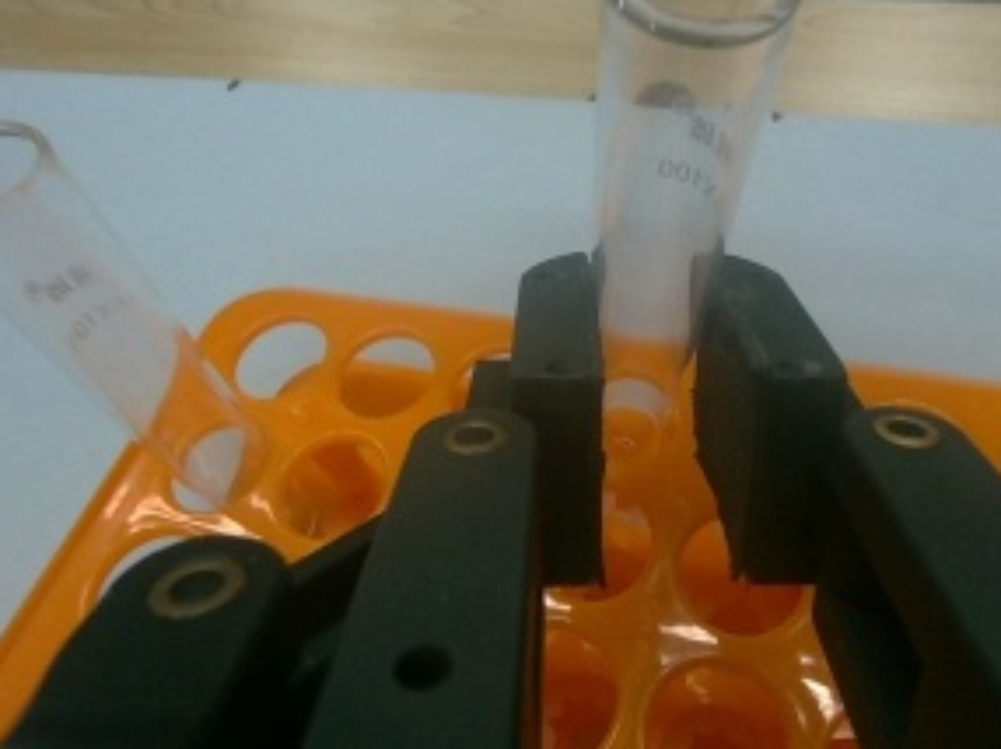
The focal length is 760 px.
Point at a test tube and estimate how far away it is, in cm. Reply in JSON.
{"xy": [103, 313], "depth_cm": 9.2}
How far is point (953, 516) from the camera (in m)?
0.062
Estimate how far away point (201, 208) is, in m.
0.244
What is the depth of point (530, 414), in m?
0.079
